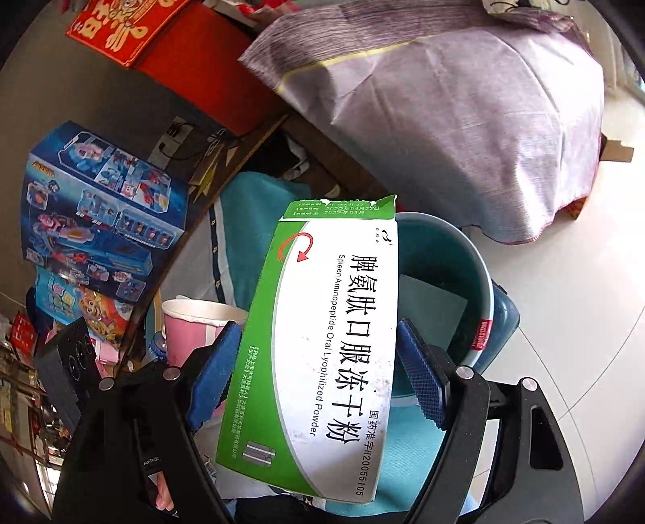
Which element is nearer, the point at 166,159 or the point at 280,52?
the point at 280,52

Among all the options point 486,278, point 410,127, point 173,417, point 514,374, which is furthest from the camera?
point 514,374

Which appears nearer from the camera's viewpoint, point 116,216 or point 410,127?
point 410,127

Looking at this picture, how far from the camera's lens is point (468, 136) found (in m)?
0.23

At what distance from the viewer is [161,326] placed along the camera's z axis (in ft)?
1.86

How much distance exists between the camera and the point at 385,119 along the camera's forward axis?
32.3cm

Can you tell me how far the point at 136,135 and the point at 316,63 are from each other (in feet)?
2.54

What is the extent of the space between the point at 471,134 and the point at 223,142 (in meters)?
0.67

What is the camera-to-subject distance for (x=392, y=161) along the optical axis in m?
0.35

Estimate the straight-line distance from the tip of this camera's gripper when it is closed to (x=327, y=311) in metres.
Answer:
0.02

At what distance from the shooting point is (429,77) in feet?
0.87

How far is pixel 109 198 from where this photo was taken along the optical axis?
1.372ft

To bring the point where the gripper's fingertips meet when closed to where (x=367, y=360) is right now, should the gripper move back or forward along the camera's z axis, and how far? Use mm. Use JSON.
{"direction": "back", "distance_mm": 34}

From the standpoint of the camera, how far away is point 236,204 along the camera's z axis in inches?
18.77

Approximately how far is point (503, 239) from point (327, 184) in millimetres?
497

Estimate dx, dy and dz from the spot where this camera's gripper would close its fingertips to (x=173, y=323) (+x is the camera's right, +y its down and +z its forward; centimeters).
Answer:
(-10.2, 0.8, 1.8)

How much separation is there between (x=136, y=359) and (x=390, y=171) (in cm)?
144.7

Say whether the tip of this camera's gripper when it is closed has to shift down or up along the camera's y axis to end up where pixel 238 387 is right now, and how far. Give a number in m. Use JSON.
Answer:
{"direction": "down", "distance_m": 0.021}

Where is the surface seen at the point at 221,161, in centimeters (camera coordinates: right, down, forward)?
(-25.9, -26.3, 59.0)

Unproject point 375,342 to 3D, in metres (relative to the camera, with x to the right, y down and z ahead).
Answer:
(0.024, 0.035, 0.099)

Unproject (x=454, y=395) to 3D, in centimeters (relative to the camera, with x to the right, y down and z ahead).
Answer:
(4.9, 4.9, 6.9)

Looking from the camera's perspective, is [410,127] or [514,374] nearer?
[410,127]

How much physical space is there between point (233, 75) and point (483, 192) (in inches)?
21.15

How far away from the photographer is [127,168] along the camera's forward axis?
50.2 cm

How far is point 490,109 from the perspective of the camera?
0.682ft

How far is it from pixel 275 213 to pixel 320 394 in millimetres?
423

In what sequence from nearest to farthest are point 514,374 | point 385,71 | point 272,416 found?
point 272,416 < point 385,71 < point 514,374
